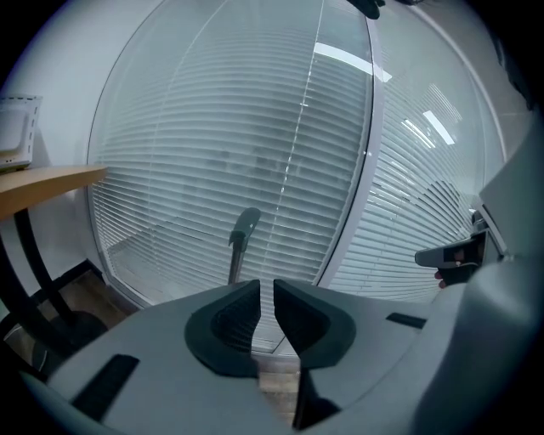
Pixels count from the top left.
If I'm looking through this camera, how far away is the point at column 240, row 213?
Its depth is about 27.8 centimeters.
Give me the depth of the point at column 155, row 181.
Approximately 26.4 centimeters.
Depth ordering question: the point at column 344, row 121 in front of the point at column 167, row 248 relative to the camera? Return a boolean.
true
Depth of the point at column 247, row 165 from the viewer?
25.2 centimeters.
